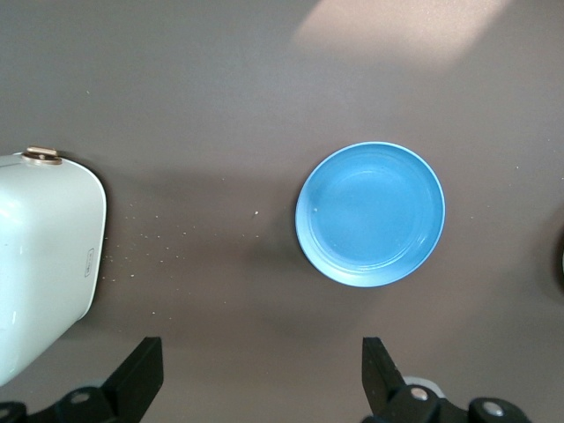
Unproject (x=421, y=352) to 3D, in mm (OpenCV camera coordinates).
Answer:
(215, 217, 534)

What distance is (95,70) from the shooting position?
0.415 meters

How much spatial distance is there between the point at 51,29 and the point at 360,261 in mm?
485

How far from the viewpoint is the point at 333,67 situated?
42.6 cm

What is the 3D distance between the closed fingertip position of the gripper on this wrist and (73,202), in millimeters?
311

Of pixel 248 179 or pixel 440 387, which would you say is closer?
pixel 248 179

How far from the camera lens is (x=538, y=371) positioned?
551 millimetres

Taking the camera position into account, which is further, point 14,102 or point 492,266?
point 492,266

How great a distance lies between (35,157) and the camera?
389 millimetres

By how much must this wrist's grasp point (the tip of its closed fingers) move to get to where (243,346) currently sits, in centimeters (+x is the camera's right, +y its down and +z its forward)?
(-5.2, 13.8, 35.3)

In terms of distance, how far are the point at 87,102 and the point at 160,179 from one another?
128 millimetres

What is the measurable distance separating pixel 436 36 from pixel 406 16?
4.6 cm

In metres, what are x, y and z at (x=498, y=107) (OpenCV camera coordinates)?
(0.282, -0.142, 0.447)

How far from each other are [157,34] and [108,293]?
0.352 meters

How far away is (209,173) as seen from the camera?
1.481 ft

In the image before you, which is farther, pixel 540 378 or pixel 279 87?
pixel 540 378

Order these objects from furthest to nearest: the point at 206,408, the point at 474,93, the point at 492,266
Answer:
the point at 206,408 > the point at 492,266 > the point at 474,93

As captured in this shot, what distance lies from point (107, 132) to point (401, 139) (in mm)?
382

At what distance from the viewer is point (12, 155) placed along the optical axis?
0.389 metres

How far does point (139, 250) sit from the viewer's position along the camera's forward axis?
47.3 centimetres

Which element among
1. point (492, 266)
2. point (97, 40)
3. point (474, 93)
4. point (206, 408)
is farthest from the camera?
point (206, 408)

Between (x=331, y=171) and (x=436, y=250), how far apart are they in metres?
0.197

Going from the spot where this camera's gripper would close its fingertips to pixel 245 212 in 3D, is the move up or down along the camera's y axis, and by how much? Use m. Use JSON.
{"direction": "up", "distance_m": 0.066}

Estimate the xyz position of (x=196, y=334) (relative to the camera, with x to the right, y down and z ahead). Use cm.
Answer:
(-13.2, 17.8, 50.9)

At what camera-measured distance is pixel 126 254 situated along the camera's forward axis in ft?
1.554

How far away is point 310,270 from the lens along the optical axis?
491 millimetres

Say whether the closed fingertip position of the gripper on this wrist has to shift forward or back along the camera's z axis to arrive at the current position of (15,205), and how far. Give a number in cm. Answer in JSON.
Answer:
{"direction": "forward", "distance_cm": 13.4}
